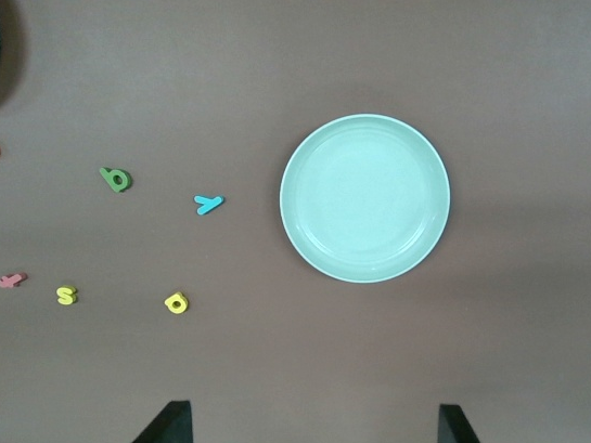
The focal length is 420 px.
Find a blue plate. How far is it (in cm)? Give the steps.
Location: (367, 187)
Endpoints: (280, 198), (449, 198)
Apparent span = 449 - 280 = 169 px
Real span ~ 19.8 cm
Distance = focal length * real span / apparent span = 420 * 19.8 / 169 = 49.2 cm
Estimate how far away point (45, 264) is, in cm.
53.9
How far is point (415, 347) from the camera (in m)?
0.575
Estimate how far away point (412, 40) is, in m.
0.461
